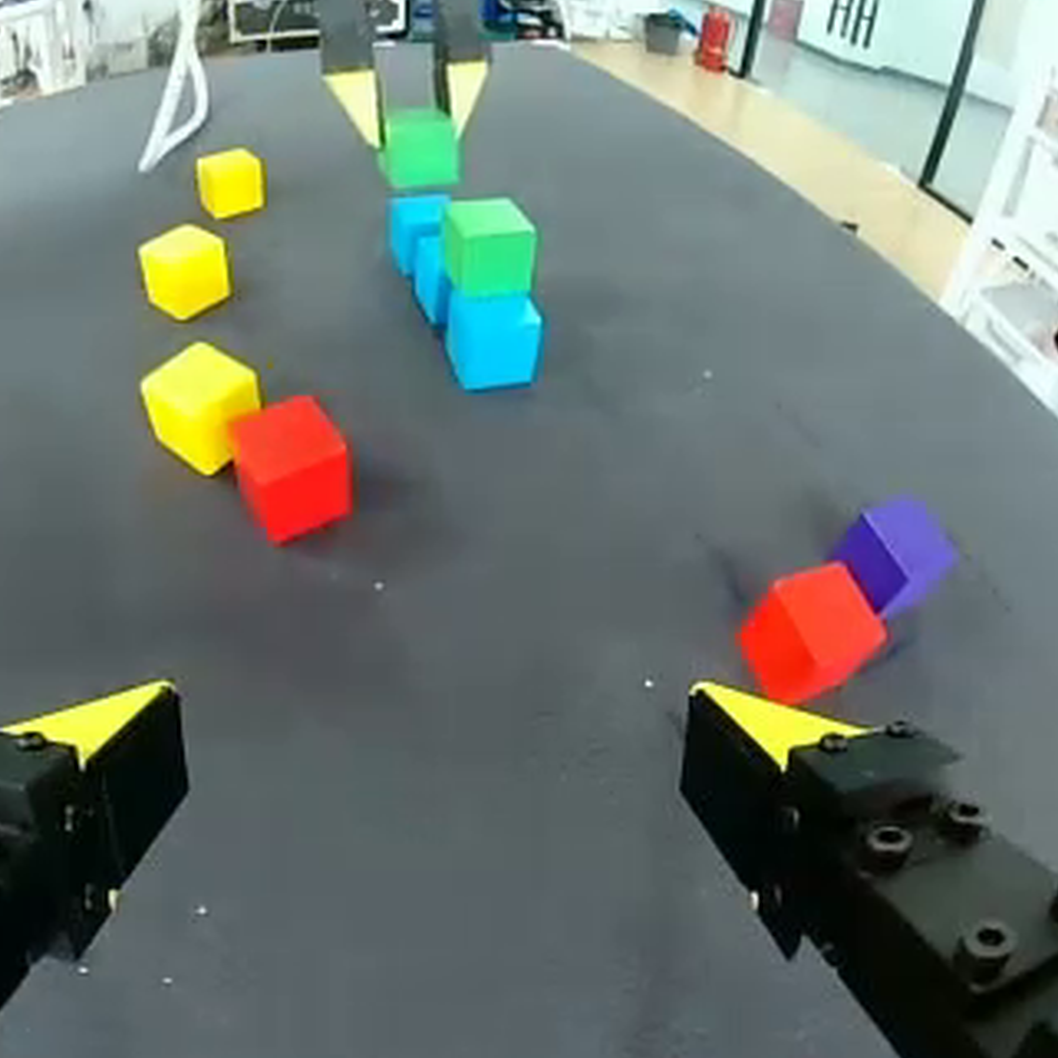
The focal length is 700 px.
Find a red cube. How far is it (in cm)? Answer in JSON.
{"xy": [288, 449], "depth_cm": 20.6}
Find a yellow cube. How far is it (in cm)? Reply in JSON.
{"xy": [199, 390], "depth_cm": 22.2}
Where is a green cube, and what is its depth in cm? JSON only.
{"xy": [492, 242], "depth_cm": 25.0}
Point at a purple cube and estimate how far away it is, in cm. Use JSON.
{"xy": [894, 548], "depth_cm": 19.4}
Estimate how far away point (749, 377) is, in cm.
29.2
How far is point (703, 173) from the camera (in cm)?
46.1
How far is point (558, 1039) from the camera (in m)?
0.12
